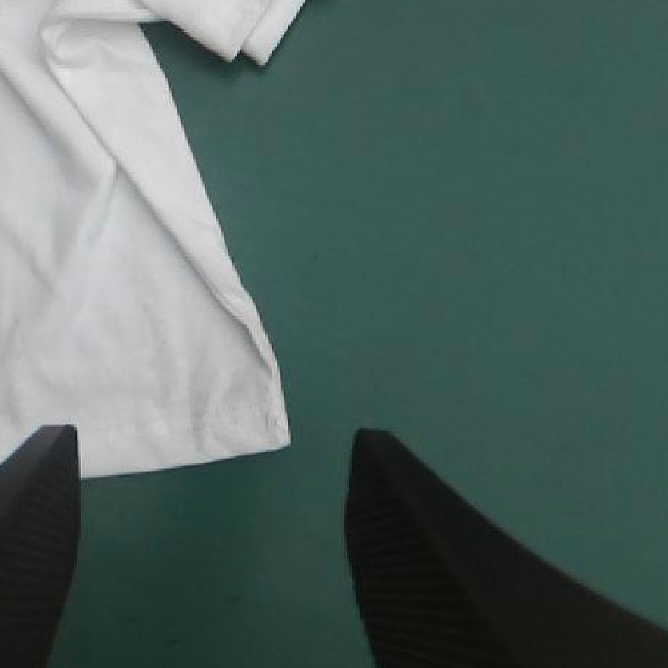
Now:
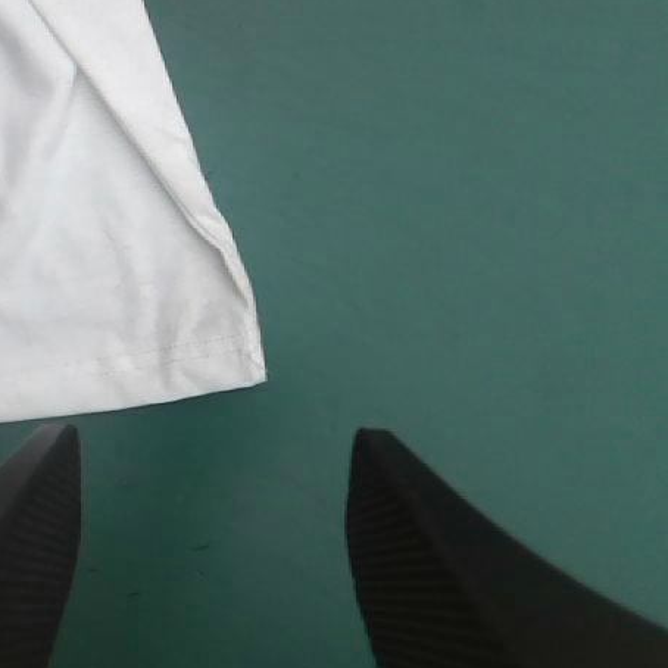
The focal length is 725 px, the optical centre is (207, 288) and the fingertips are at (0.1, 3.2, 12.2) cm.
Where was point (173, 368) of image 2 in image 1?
[205, 432]
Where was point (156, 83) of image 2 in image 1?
[187, 177]
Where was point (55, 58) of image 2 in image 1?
[98, 157]
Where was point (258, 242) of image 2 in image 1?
[281, 318]
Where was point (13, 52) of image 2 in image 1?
[61, 152]
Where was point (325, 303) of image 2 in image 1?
[344, 373]
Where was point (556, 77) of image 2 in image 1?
[561, 168]
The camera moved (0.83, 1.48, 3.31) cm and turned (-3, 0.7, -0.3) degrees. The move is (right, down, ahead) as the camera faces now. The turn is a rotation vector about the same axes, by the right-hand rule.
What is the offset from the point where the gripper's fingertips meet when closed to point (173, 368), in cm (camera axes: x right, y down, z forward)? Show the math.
Match in image 1: (205, 432)
Lens distortion: small
Corrected for the turn = (205, 432) rotated by (3, -0.7, 0.3) degrees = (196, 393)
Shift in y = 393 − 368 = 25 px
Pixels from centre = 393 − 288 = 105 px
Depth = (focal length × move down − pixels from centre × move ahead) ÷ shift = (725 × 1.48 − 105 × 3.31) ÷ 25 = (1073 − 347.55) ÷ 25 = 725.45 ÷ 25 = 29.0 cm
Right of the camera = (x − centre x) × depth ÷ focal length = (173 − 207) × 29.0 ÷ 725 = -1.4 cm
Down from the camera = (y − centre y) × depth ÷ focal length = (368 − 288) × 29.0 ÷ 725 = 3.2 cm
From the fingertips = (right, down, depth) − fingertips = (-1.4, 3.2, 29.0) − (0.1, 3.2, 12.2) = (-1.5, 0.0, 16.8) cm
Between the fingers? no
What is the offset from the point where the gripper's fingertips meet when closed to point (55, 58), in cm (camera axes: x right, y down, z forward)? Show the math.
Match in image 1: (98, 157)
Lens distortion: small
Corrected for the turn = (98, 157) rotated by (3, -0.7, 0.3) degrees = (88, 116)
Shift in y = 116 − 58 = 58 px
Pixels from centre = 116 − 288 = -172 px
Depth = (focal length × move down − pixels from centre × move ahead) ÷ shift = (725 × 1.48 − (-172) × 3.31) ÷ 58 = (1073 − (-569.32)) ÷ 58 = 1642.32 ÷ 58 = 28.3 cm
Right of the camera = (x − centre x) × depth ÷ focal length = (55 − 207) × 28.3 ÷ 725 = -5.9 cm
Down from the camera = (y − centre y) × depth ÷ focal length = (58 − 288) × 28.3 ÷ 725 = -9.0 cm
From the fingertips = (right, down, depth) − fingertips = (-5.9, -9.0, 28.3) − (0.1, 3.2, 12.2) = (-6.0, -12.2, 16.1) cm
Between the fingers? no
